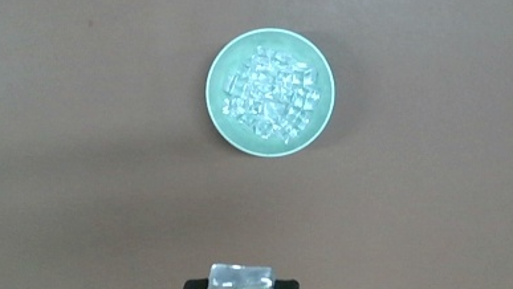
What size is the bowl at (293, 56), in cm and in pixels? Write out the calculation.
Real size ≈ 13.7 cm
Edge pixels: (270, 28), (270, 157)
Size in the image = 157 − 28 = 129 px
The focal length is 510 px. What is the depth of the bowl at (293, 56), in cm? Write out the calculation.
Distance = focal length × real size ÷ size in the image = 510 × 13.7 ÷ 129 = 54.2 cm
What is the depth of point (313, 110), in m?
0.559
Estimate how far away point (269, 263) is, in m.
0.614
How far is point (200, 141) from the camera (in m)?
0.594
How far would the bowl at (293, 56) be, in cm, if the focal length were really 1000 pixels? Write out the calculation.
Distance = focal length × real size ÷ size in the image = 1000 × 13.7 ÷ 129 = 106.2 cm
